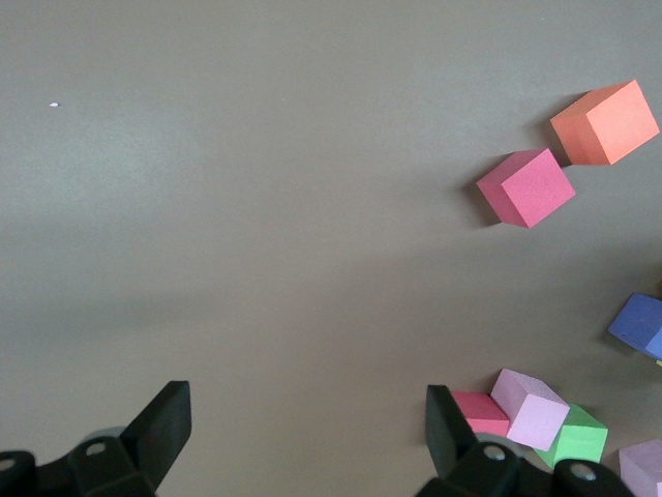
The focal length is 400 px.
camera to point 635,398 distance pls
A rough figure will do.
Roughly 55 cm from the viewpoint.
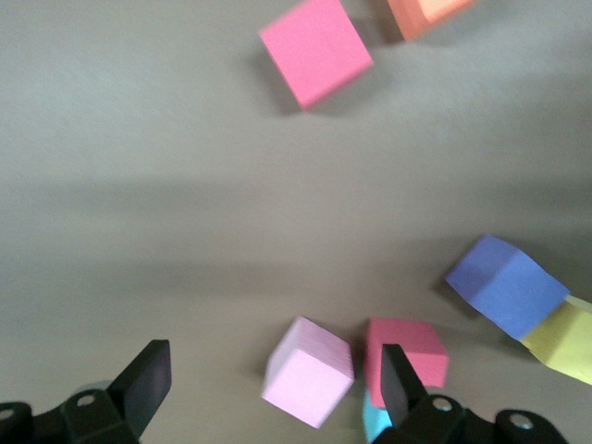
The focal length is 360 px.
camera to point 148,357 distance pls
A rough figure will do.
Roughly 13 cm from the viewpoint.
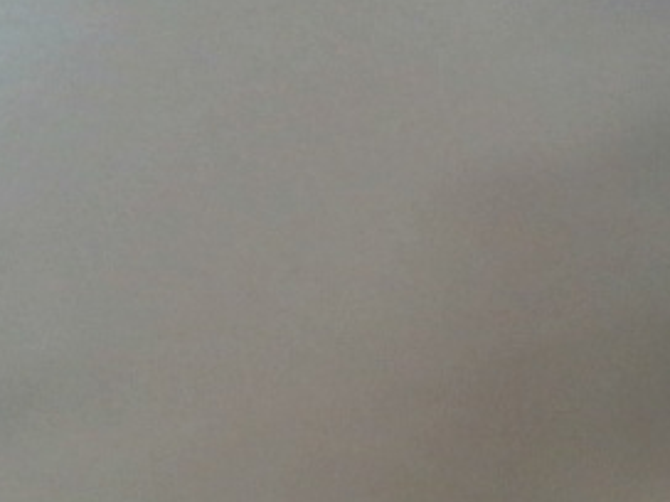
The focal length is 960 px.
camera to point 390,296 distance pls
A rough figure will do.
Roughly 57 cm from the viewpoint.
